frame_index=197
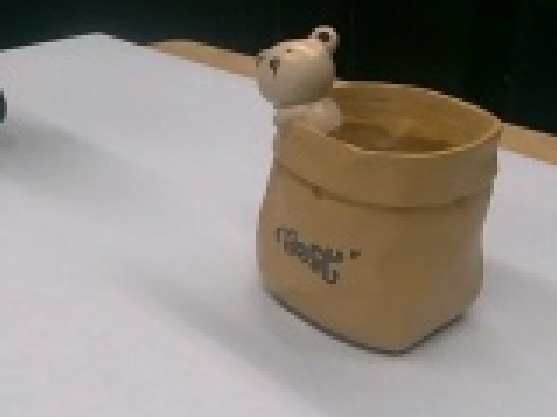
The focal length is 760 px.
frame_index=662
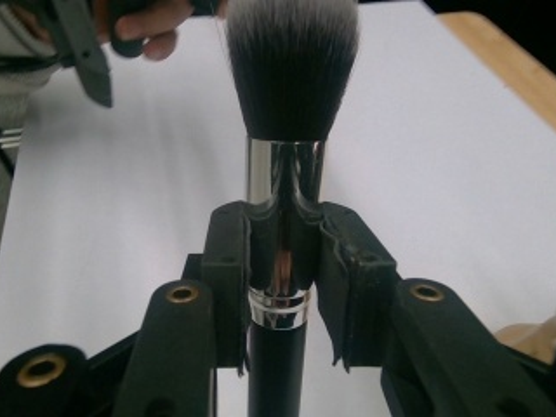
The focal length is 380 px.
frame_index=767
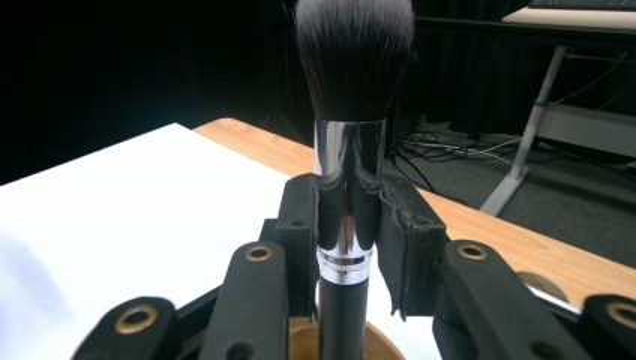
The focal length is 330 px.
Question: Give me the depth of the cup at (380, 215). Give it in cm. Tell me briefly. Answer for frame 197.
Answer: I'd estimate 25.6 centimetres.

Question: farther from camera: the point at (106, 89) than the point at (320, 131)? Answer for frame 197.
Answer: yes

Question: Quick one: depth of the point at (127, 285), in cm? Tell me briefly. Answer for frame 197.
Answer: Looks like 31.5 centimetres.

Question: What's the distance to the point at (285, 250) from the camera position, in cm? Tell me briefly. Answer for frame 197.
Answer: Roughly 28.7 centimetres from the viewpoint.

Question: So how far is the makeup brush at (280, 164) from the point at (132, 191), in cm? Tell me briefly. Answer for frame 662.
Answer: Approximately 24.2 centimetres.

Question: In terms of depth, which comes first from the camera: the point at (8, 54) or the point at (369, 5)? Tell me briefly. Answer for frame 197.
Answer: Looks like the point at (8, 54).

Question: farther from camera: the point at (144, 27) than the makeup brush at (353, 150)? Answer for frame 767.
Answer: yes

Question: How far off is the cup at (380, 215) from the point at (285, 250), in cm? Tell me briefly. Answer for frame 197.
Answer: roughly 4.5 centimetres

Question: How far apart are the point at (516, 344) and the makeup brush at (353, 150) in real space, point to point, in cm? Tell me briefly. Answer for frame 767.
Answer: About 5.4 centimetres.

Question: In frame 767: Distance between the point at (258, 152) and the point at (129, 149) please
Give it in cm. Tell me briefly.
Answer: roughly 19.0 centimetres

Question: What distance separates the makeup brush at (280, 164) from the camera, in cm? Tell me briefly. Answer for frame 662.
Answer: Its depth is about 8.4 centimetres.

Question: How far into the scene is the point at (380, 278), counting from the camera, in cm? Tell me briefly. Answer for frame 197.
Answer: 26.5 centimetres or so.

